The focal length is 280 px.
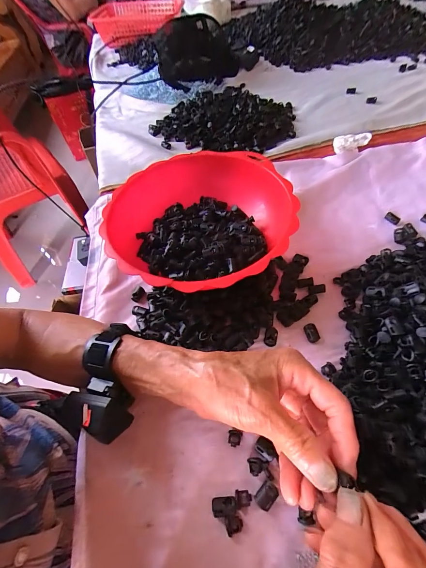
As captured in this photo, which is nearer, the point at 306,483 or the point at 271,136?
the point at 306,483

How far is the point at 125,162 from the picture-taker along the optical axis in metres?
0.56

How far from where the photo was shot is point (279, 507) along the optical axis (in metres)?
0.23

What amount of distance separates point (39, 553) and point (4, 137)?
34.09 inches

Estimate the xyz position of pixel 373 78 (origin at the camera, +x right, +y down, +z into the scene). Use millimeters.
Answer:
(387, -497, 668)

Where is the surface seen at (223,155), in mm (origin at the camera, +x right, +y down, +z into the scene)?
(16, -193, 416)

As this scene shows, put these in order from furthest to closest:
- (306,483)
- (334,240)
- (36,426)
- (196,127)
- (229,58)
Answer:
(229,58) > (196,127) > (334,240) > (36,426) > (306,483)

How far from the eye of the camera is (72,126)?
1.40 m

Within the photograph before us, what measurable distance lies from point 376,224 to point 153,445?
410 millimetres

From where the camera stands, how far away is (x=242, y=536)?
0.724 ft

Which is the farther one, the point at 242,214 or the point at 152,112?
the point at 152,112

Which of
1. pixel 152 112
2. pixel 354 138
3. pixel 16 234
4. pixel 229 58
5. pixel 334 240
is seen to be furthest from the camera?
pixel 16 234

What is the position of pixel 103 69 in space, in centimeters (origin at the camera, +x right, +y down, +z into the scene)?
(-33.2, -64.8, 83.8)

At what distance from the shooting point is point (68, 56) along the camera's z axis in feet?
4.41

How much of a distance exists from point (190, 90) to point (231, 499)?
78.7 centimetres

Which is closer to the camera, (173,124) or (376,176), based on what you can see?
(376,176)

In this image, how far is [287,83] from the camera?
680 millimetres

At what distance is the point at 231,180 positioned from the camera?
0.44 m

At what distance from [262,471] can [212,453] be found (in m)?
0.05

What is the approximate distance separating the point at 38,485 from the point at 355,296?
39.1cm

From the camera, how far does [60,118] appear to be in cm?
138.3

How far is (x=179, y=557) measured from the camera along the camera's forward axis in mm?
218

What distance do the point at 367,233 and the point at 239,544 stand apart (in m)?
0.39
